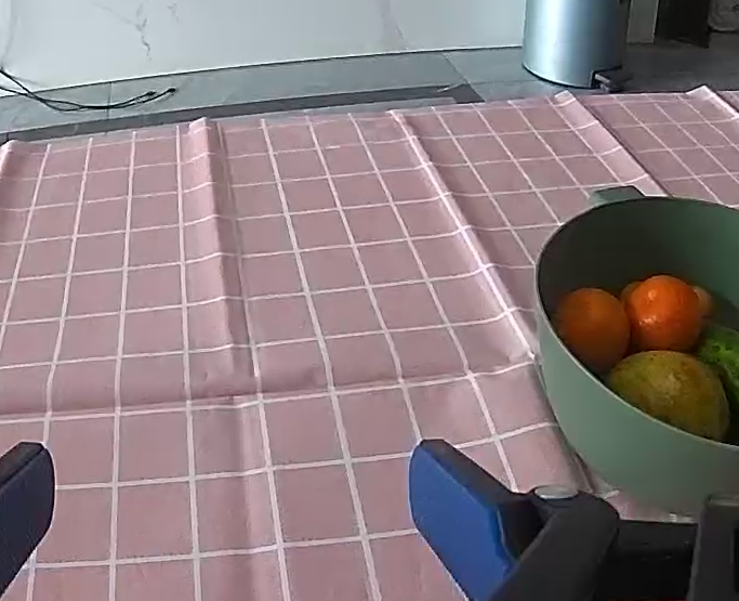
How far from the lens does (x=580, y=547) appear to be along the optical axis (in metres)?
0.092

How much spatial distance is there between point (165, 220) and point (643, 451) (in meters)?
0.373

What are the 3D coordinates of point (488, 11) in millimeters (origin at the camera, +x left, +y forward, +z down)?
(-301, 1839, -682)

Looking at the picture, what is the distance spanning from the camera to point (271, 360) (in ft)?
1.460

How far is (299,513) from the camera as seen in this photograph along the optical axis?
1.207 ft

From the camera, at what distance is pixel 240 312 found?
0.479 metres

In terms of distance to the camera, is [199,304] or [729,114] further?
[729,114]

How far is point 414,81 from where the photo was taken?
5.708 ft

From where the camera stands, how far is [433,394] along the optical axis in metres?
0.432

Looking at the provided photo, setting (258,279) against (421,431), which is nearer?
(421,431)

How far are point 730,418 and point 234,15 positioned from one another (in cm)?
158.1

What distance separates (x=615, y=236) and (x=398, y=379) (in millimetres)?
146

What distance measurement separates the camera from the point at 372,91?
66.38 inches

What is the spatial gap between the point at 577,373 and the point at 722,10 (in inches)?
83.80

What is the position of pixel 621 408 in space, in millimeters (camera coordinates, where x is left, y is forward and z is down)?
(-104, 319, 44)

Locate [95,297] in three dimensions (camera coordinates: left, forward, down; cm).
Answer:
(17.1, 48.8, -0.1)

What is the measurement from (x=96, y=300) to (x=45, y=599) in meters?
0.216

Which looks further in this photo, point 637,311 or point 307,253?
point 307,253

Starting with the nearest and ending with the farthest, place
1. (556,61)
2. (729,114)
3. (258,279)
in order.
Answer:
(258,279), (729,114), (556,61)

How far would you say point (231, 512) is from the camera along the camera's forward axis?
36.5 centimetres

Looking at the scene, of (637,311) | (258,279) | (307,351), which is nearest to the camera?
(637,311)

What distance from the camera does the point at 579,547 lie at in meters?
0.092

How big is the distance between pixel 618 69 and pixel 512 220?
1.354 meters
